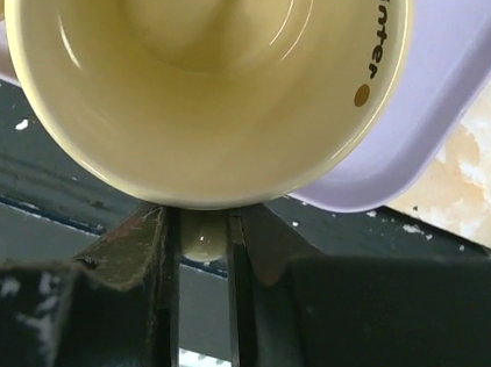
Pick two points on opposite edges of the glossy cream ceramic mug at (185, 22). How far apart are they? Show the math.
True size ~ 8.0 cm
Edges: (6, 22), (410, 22)
Apparent size = 410 - 6 = 404 px
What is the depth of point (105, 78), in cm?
11.4
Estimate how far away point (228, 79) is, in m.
0.13
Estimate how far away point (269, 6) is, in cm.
12.6
